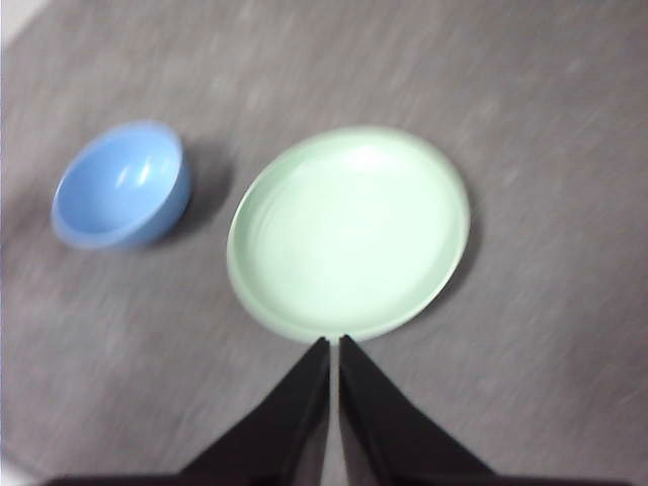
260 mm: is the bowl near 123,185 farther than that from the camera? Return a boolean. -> true
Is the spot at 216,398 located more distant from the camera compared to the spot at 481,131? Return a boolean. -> false
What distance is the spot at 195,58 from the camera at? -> 585 mm
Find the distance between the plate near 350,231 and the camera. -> 396 mm
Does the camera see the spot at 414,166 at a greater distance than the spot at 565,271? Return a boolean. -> true
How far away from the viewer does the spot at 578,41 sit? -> 435 mm
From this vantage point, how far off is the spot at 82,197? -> 451 mm
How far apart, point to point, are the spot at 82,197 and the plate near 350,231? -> 270 mm
